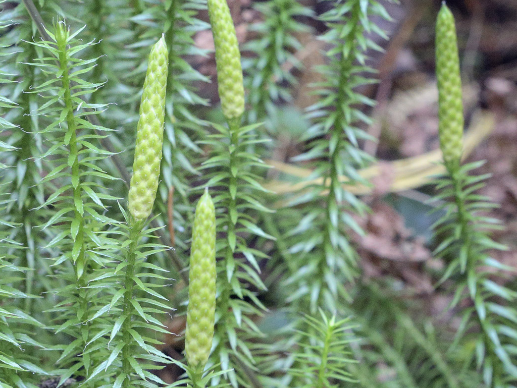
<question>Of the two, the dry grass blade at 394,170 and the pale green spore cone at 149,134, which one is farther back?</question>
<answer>the dry grass blade</answer>
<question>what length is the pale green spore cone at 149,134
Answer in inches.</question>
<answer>1.0 in</answer>
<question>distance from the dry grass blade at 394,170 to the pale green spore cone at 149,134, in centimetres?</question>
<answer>12.0 cm</answer>
